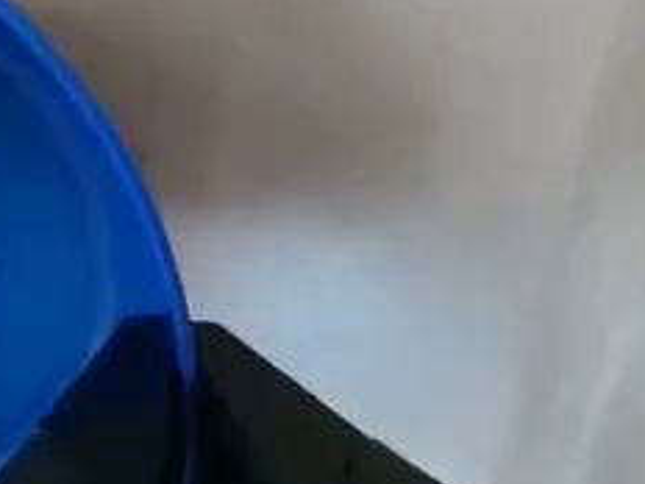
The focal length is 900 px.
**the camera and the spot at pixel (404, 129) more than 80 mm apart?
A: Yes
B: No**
A

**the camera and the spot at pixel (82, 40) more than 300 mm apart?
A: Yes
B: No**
B

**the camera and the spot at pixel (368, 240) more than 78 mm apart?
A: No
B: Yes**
B

